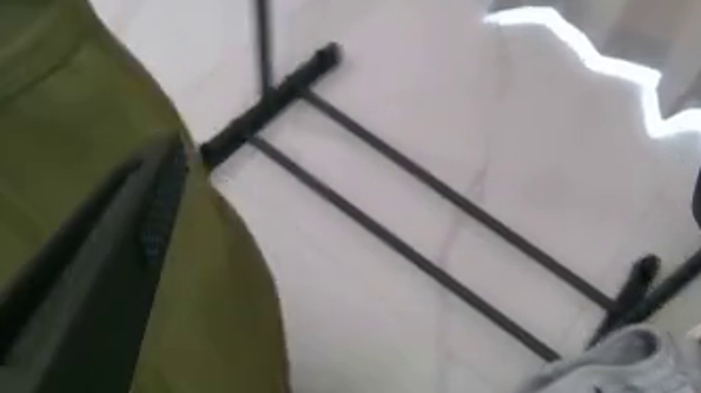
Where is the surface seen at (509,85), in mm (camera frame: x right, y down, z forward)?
(325, -228, 1386)

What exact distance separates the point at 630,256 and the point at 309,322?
0.580m

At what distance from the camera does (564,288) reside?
115.3 cm

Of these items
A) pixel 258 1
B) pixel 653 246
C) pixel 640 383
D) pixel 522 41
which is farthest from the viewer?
pixel 522 41

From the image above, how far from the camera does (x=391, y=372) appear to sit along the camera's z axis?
1058 millimetres

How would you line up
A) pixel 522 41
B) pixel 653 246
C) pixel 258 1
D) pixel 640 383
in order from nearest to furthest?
pixel 640 383
pixel 258 1
pixel 653 246
pixel 522 41

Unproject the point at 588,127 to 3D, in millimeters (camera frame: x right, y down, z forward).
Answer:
(473, -137, 1344)

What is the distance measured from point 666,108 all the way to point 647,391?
967 mm

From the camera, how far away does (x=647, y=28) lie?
135.3 centimetres

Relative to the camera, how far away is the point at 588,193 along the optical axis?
126.4 cm

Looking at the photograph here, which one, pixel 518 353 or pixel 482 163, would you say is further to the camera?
pixel 482 163

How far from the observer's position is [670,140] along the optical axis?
1342mm

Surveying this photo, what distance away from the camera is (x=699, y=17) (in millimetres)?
1250

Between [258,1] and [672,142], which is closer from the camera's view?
[258,1]

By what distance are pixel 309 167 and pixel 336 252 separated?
0.579 feet

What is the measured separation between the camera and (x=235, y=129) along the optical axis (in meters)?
1.228

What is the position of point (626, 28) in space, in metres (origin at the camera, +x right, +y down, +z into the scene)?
(0.568, -0.348, 1.377)

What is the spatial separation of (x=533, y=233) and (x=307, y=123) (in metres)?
0.463

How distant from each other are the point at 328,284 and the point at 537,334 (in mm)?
350

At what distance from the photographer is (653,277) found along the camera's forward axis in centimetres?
113.6

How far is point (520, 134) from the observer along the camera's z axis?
4.347 feet

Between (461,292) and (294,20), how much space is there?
680 millimetres
